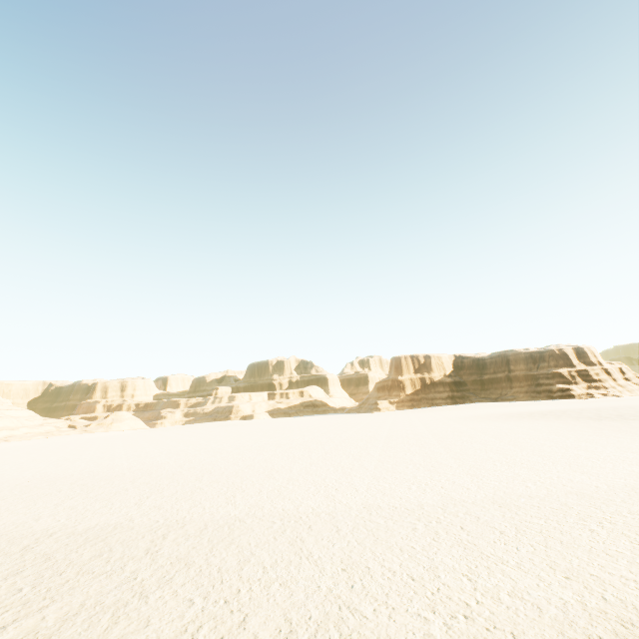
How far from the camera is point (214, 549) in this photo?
731 centimetres

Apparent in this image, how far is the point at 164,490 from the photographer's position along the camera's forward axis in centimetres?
1355

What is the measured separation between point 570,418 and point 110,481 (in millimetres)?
38769

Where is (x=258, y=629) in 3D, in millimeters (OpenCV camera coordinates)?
(-872, 4404, 4539)

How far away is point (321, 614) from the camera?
476 cm

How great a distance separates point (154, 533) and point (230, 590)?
14.1 ft

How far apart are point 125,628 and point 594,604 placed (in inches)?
269

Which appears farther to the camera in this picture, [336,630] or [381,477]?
[381,477]

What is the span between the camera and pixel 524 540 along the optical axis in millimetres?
6637

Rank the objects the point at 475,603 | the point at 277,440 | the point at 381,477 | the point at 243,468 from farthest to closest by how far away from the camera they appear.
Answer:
the point at 277,440
the point at 243,468
the point at 381,477
the point at 475,603

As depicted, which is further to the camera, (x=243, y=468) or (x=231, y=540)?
(x=243, y=468)

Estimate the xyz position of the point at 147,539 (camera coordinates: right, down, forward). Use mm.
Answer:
(-4426, 5658, 8211)

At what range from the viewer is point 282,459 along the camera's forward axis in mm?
19453

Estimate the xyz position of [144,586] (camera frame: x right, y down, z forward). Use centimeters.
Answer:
(-325, 495, 593)

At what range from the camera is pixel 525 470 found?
12.4 metres

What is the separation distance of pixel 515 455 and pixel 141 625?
16.3 metres

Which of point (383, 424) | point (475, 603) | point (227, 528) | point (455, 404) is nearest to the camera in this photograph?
point (475, 603)

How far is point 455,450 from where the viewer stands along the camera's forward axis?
18109 millimetres

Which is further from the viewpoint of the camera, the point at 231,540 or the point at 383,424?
the point at 383,424

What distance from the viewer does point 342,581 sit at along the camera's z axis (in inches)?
221

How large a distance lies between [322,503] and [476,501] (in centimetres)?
457

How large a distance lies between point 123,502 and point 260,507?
5.90 m

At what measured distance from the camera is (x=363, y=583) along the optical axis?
5496mm
